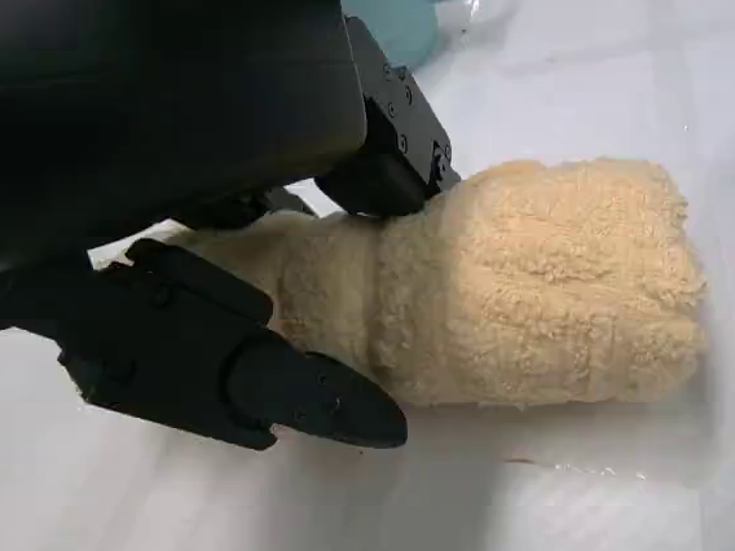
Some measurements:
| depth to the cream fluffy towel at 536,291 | 111 mm. |
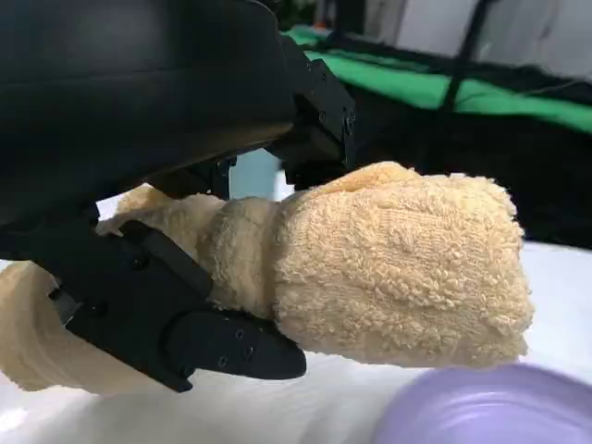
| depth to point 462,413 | 203 mm. |
